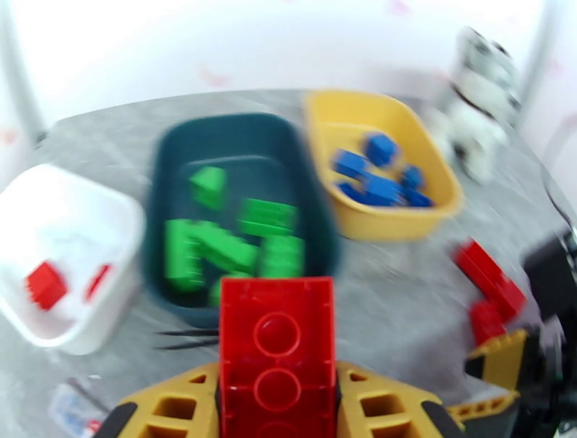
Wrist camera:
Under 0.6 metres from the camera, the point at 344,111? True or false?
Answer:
true
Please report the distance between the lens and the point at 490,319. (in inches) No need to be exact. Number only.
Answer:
10
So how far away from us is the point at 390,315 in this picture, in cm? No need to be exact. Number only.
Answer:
27
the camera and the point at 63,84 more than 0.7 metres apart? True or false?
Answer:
false
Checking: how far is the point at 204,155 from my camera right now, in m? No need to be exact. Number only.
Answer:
0.37
